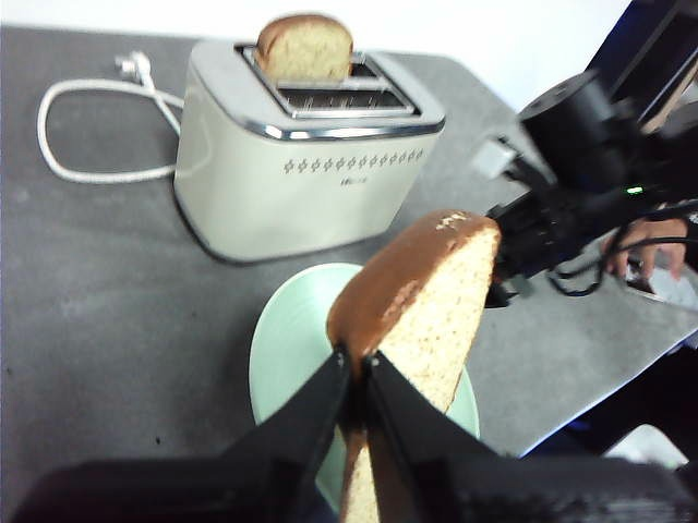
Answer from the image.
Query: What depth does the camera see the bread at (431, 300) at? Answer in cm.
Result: roughly 14.0 cm
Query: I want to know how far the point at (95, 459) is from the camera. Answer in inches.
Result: roughly 14.3 in
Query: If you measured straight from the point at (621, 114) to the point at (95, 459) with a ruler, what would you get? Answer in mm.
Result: roughly 459 mm
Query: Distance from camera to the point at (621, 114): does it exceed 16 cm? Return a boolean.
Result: true
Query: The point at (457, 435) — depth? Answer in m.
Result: roughly 0.085 m
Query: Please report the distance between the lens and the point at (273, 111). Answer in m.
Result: roughly 0.412 m
